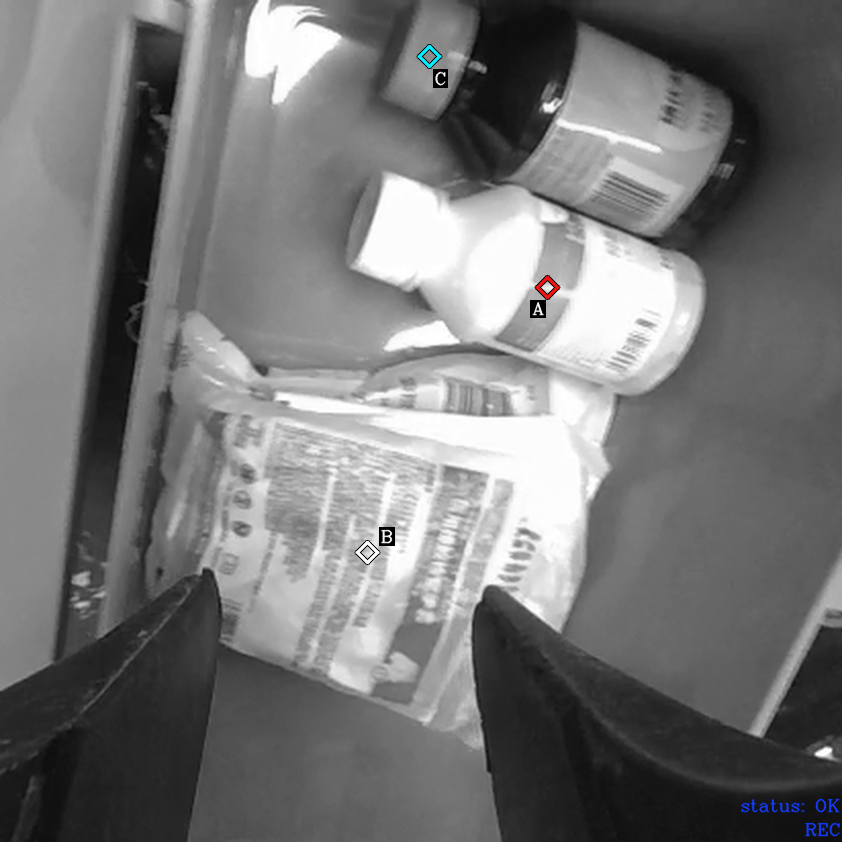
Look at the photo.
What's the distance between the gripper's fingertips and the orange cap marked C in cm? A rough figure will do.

About 14 cm

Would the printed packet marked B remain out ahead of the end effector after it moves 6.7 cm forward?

No

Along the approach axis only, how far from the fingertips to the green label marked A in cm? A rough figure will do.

About 10 cm

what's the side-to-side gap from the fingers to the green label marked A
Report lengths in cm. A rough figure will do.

Right: 5 cm

